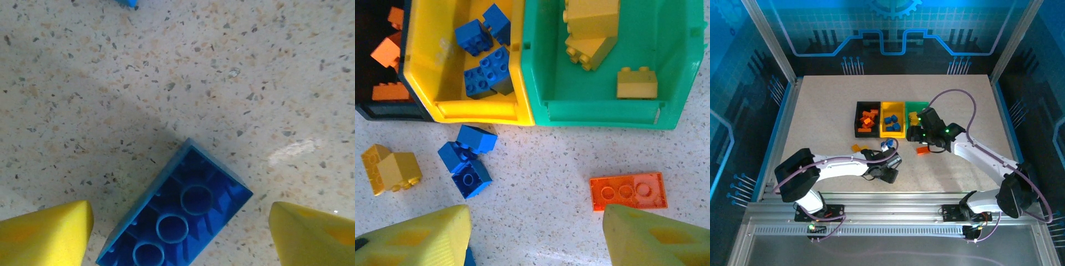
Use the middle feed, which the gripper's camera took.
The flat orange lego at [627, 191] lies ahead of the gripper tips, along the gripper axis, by 8.9cm.
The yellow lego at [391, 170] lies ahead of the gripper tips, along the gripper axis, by 15.3cm.
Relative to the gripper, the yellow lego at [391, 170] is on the left.
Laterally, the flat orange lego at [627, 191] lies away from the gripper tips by 8.6cm to the right.
